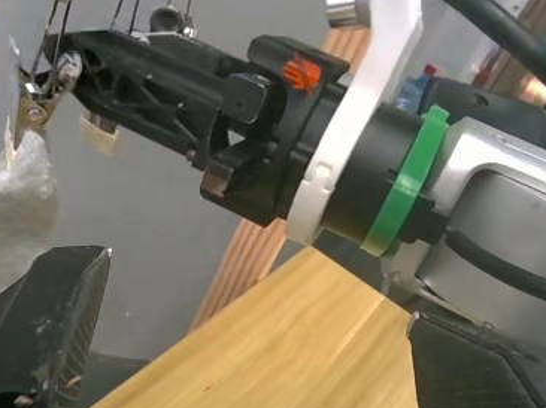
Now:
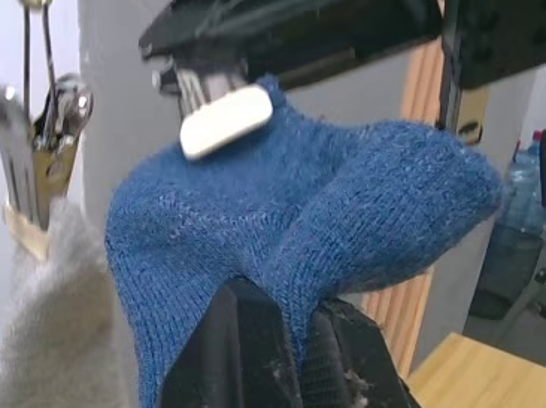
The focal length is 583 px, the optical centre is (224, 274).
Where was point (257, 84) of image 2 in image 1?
moved
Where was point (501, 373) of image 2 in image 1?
[336, 285]
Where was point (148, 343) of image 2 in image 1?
moved
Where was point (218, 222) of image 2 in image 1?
moved
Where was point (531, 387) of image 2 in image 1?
[354, 300]
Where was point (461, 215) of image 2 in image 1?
moved
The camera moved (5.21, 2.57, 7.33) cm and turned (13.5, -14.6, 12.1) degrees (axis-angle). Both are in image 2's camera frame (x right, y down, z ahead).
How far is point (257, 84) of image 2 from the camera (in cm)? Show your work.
In image 1: it moved, so can't triangulate
Estimated depth ≈ 12.9 cm
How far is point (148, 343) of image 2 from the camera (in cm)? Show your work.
In image 1: it moved, so can't triangulate
Estimated depth ≈ 11.2 cm
